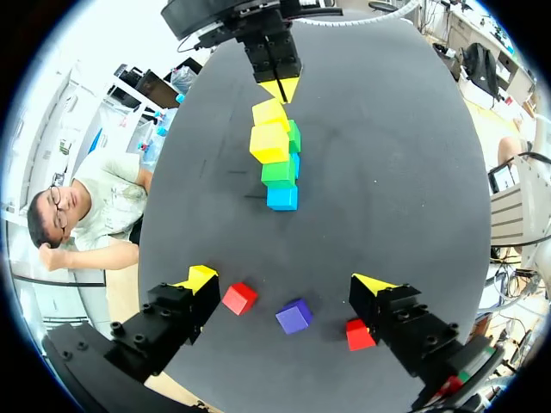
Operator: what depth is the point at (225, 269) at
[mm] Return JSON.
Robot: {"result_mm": 246}
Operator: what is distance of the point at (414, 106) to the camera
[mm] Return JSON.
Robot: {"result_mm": 200}
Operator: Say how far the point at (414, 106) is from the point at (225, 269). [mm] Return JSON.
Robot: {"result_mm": 394}
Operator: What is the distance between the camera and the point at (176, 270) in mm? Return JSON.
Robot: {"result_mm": 275}
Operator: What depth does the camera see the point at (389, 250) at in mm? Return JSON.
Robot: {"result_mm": 185}
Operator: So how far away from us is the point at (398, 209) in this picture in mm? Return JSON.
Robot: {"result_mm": 190}
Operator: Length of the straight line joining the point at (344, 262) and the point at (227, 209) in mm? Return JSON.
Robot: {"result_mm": 180}
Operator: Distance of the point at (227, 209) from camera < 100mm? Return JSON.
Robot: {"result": false}
